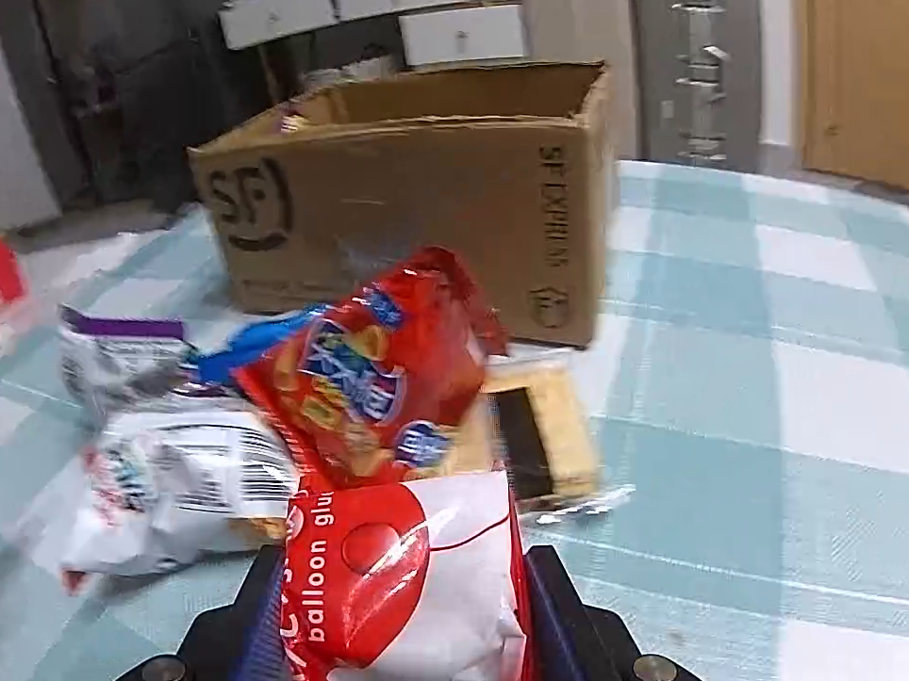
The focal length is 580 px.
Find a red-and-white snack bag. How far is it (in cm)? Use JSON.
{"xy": [403, 598], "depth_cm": 10.0}
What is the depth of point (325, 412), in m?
0.17
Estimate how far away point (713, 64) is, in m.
1.14
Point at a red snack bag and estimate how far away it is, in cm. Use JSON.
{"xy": [371, 390], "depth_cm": 16.1}
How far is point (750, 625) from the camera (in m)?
0.13
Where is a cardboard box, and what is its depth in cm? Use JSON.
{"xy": [491, 165], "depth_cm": 20.4}
